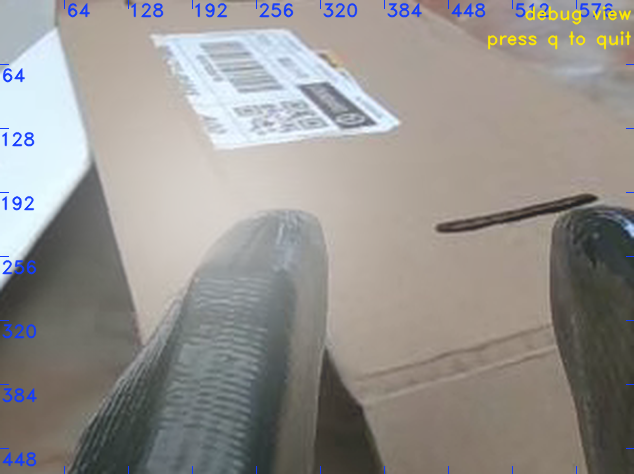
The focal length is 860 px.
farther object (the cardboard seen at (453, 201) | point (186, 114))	point (186, 114)
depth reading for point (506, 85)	25.2 centimetres
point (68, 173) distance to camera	22.4 centimetres
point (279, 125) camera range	22.7 centimetres
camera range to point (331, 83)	25.7 centimetres
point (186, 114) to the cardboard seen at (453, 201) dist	8.5 centimetres
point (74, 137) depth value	24.1 centimetres
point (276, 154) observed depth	21.2 centimetres
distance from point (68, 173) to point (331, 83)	8.2 centimetres
